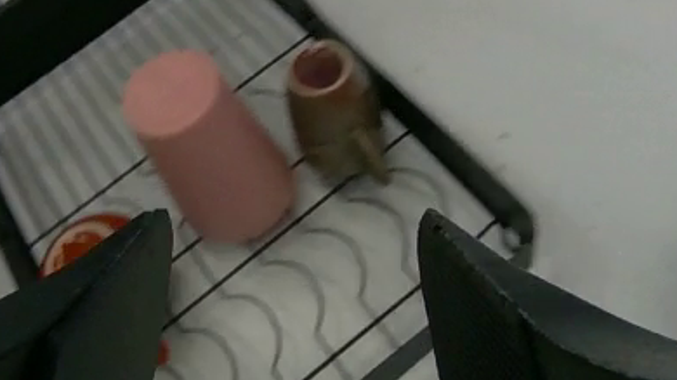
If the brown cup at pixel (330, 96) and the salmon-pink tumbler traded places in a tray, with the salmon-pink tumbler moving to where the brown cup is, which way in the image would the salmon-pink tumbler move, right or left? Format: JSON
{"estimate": "right"}

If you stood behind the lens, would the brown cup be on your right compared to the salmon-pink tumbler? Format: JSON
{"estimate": "yes"}

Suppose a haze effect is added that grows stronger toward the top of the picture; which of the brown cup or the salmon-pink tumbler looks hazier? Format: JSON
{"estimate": "the brown cup"}

